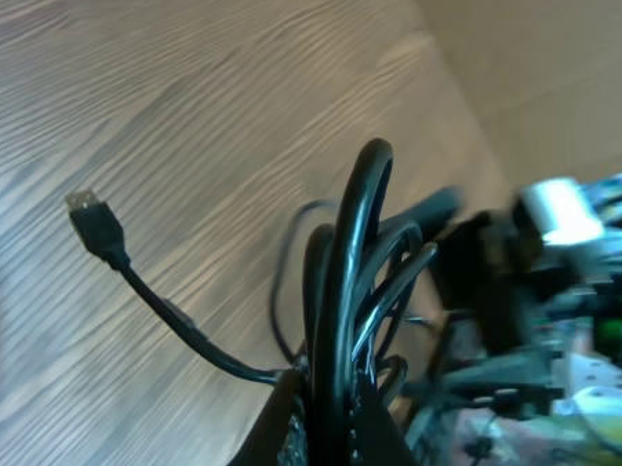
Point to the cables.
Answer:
(353, 275)

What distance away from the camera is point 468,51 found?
86.7 centimetres

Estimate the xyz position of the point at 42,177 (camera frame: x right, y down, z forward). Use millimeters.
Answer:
(-207, -43, 355)

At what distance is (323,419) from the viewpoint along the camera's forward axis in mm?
81

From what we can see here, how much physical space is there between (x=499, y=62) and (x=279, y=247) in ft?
2.09

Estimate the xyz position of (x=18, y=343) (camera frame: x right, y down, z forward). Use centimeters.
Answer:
(-20.4, 7.8, 32.1)

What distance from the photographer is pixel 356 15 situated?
709mm

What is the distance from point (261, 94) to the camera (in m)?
0.53

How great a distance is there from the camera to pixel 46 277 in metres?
0.34

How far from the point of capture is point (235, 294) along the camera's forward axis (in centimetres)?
44.8

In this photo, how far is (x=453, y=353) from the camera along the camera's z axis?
667mm

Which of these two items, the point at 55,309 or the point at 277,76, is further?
the point at 277,76

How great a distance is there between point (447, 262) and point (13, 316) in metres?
0.31

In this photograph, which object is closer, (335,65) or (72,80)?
(72,80)

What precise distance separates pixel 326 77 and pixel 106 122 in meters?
0.32

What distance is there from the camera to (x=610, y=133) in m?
0.82

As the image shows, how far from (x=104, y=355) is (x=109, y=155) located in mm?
167

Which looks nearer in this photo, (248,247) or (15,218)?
(15,218)
